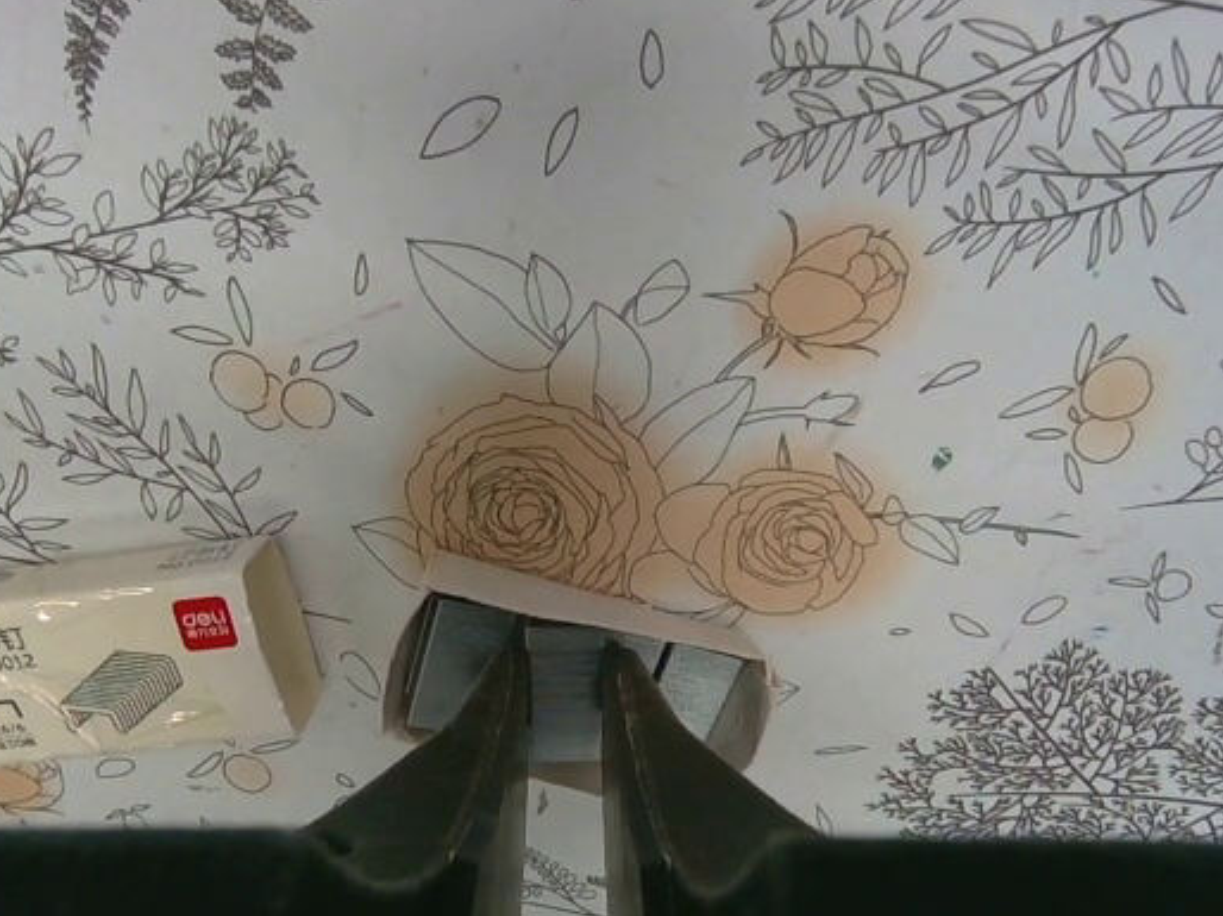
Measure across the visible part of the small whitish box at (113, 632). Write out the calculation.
Physical size ≈ 3.1 cm
Edges: (106, 557), (125, 749)
Size in pixels = √((125 - 106)² + (749 - 557)²) = 193 px
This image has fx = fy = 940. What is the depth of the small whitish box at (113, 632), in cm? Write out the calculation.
Distance from the camera = focal length · physical size / size in pixels = 940 · 3.1 / 193 = 15.1 cm
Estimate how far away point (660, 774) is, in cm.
9.2
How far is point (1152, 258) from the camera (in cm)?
12.7
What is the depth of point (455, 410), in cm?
14.1
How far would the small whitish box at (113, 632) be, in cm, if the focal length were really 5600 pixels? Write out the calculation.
Distance from the camera = focal length · physical size / size in pixels = 5600 · 3.1 / 193 = 89.9 cm
